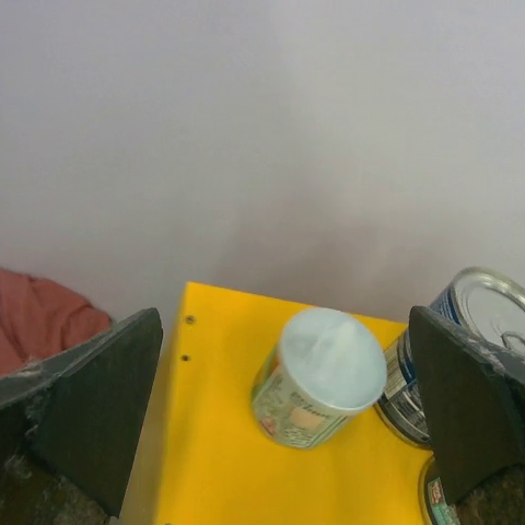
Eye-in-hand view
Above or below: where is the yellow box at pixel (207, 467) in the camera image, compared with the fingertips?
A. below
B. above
A
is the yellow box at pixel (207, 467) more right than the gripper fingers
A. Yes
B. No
B
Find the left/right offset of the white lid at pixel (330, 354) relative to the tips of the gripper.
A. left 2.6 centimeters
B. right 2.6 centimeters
B
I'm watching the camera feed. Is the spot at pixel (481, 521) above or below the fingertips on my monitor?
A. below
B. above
A
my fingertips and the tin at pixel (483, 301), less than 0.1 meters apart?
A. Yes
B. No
B
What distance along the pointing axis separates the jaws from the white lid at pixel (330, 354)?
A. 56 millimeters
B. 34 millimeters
B
